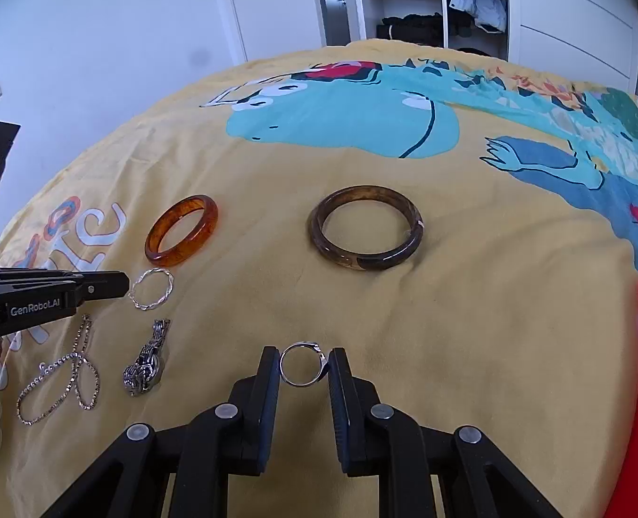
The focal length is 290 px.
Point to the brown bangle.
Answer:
(366, 235)

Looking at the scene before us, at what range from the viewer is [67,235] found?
9.88 inches

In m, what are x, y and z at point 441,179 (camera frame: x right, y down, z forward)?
(0.103, -0.068, 0.224)

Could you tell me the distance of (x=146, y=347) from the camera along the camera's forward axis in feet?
0.516

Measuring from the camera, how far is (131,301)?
186 millimetres

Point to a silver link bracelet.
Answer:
(146, 366)

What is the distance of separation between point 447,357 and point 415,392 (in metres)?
0.025

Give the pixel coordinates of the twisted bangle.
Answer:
[152, 289]

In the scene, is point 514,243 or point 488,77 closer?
point 514,243

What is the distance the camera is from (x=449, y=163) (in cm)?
24.1

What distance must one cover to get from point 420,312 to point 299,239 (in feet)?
0.307

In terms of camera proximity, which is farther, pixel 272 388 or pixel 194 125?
pixel 194 125

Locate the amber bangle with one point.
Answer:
[182, 236]

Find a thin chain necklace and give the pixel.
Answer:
[62, 380]

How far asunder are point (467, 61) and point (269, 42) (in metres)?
1.501

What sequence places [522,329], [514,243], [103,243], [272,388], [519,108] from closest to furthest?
[272,388] < [522,329] < [514,243] < [103,243] < [519,108]

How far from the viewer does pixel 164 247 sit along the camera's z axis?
218mm

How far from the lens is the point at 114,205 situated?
0.887ft

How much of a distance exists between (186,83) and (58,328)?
77.54 inches

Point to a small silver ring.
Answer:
(302, 366)

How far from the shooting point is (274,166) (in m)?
0.263

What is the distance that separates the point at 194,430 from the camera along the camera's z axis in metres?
0.062

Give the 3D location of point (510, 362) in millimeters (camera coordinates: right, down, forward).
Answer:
(101, 51, 121)
